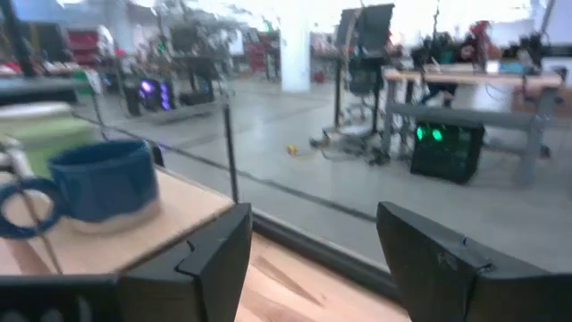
<question>tcp to the blue mug at (99, 182) along the approach axis, how far
Give it in mm. Number only.</question>
<answer>185</answer>
<question>Is the tool tip left of the blue mug at (99, 182)? (Y/N)</question>
<answer>N</answer>
